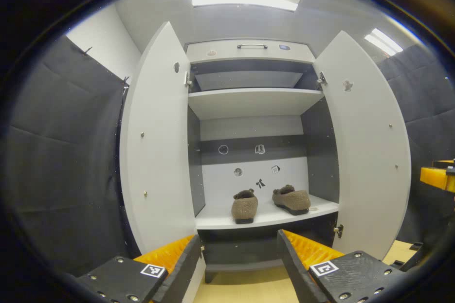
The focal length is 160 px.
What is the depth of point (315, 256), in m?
0.09
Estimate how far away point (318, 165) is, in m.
0.62
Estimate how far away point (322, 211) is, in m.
0.43
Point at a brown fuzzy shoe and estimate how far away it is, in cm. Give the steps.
Position in the image: (245, 204)
Edges: (232, 206), (257, 206)
Apparent size = 257 - 232 = 25 px
Actual size ≈ 7.4 cm
Distance from the camera = focal length * actual size / apparent size = 160 * 7.4 / 25 = 47.4 cm
